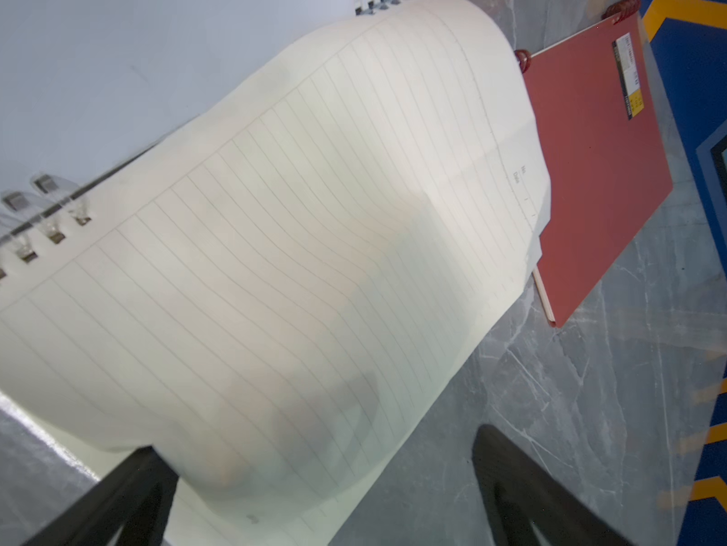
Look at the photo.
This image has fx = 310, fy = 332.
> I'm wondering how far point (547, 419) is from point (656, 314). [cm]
21.6 cm.
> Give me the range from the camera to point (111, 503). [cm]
6.1 cm.
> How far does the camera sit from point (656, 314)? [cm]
37.7 cm.
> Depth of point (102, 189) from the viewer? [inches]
4.1 in.
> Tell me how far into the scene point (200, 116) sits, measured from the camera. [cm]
12.1 cm.
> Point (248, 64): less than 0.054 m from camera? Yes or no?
No.
